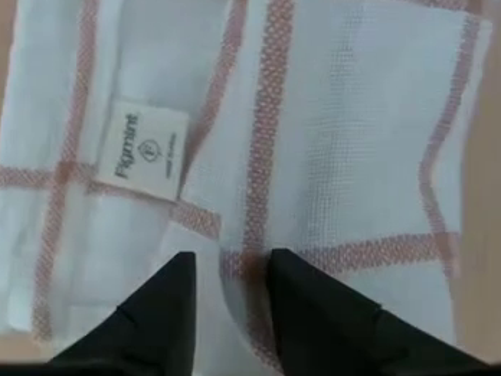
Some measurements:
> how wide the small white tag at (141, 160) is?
0.023 metres.
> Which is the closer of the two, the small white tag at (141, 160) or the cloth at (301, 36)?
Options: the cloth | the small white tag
the cloth
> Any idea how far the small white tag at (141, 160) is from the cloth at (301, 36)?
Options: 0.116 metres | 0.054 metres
0.054 metres
